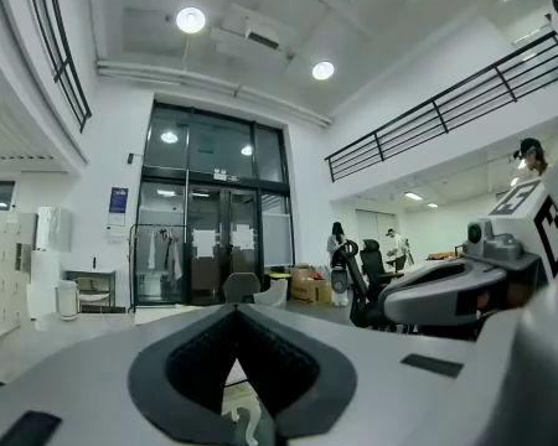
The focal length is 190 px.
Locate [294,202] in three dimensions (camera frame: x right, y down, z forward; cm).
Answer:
(38.0, -49.2, 457.3)

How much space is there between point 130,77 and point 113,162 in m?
1.977

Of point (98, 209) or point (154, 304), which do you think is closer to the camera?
point (98, 209)

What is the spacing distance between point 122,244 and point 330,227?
463.6cm

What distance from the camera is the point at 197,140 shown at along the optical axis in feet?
11.971

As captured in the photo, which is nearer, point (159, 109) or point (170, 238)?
point (170, 238)

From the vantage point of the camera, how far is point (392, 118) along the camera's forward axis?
12.359 ft

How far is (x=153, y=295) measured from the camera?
2730mm

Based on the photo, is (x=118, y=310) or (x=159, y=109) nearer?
(x=118, y=310)

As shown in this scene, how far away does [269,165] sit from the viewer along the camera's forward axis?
15.365 feet

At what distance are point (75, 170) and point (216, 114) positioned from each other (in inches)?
132.86

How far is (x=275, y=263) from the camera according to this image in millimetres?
4223

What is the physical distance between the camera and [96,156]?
2.127 metres

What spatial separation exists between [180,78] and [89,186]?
2889 mm

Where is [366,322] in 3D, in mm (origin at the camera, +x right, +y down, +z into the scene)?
(813, 887, 1581)

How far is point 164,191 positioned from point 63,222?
6.053 ft

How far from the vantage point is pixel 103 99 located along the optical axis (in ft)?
7.269

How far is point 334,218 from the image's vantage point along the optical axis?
5.097 meters

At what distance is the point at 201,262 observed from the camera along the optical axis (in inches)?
128.72

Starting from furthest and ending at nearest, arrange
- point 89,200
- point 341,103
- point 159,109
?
point 341,103, point 159,109, point 89,200

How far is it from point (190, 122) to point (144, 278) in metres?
3.509

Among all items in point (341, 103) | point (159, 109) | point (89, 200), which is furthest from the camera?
point (341, 103)

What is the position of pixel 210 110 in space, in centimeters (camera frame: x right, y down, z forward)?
(-156.4, -274.6, 386.5)
